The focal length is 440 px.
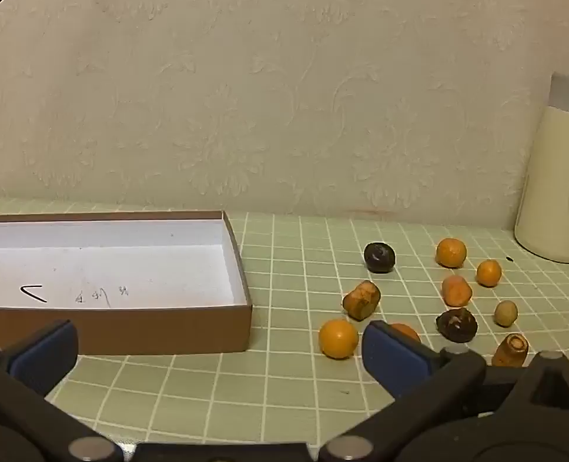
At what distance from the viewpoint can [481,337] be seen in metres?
0.405

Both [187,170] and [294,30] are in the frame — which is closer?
[294,30]

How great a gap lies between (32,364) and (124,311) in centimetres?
23.3

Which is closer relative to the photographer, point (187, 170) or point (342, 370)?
point (342, 370)

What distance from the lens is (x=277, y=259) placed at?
0.529 metres

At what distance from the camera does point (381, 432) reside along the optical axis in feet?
0.221

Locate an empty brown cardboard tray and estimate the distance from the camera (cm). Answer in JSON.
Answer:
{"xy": [92, 273], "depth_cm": 45.2}

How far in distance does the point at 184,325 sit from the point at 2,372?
0.879ft

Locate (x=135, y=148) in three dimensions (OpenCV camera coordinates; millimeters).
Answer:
(-229, -128, 642)

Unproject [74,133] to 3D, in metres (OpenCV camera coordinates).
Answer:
(-0.330, -0.157, 0.627)

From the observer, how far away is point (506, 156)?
25.93 inches

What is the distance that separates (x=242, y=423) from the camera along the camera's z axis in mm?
283

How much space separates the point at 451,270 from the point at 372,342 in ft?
1.442

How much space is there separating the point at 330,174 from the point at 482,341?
357 mm

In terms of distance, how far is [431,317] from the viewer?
1.419 ft

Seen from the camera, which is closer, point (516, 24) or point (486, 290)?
point (486, 290)

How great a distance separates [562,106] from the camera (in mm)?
525

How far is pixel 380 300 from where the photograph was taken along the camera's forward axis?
1.512 ft
